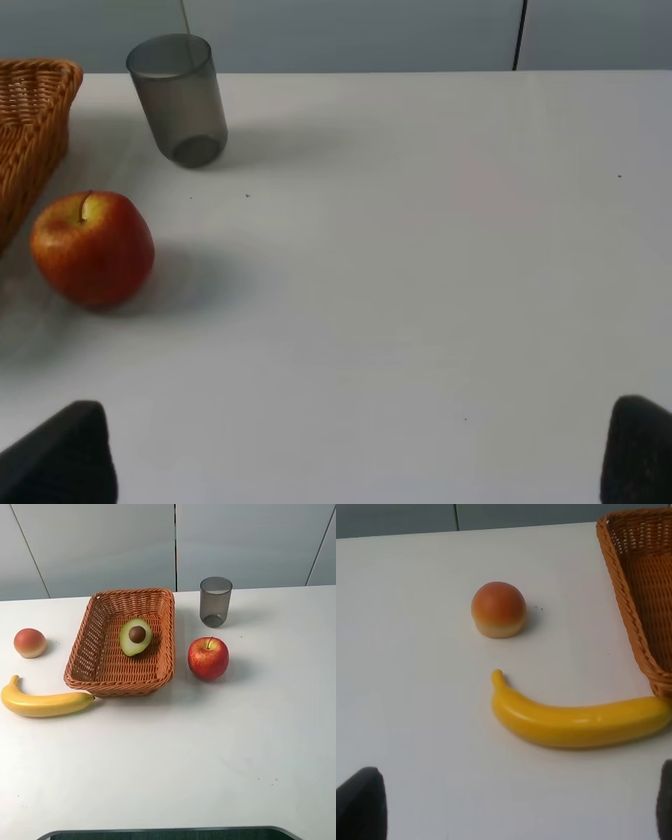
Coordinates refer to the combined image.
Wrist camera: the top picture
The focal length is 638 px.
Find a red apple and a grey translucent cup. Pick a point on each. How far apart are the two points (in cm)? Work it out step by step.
Red apple: pixel (92, 248), depth ≈ 42.5 cm
Grey translucent cup: pixel (178, 99), depth ≈ 52.2 cm
Difference across the image ≈ 12.6 cm
Depth difference = 52.2 − 42.5 = 9.7 cm
Straight-line distance = √(difference across the image² + depth difference²) = √(12.6² + 9.7²) = 15.9 cm
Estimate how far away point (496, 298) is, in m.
0.462
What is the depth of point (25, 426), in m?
0.409
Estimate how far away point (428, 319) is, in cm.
45.2
